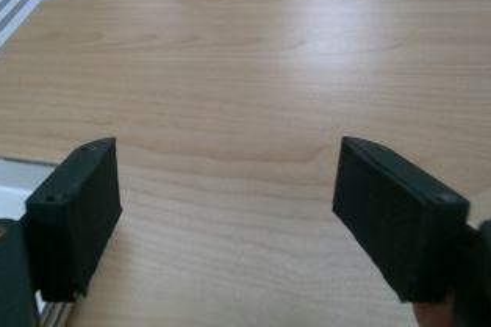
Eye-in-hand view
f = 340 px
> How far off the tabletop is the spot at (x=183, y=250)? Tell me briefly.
Its height is 0.0 centimetres.
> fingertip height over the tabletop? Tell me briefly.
The drop is 7.1 centimetres.
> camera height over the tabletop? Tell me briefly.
It's 16.4 centimetres up.
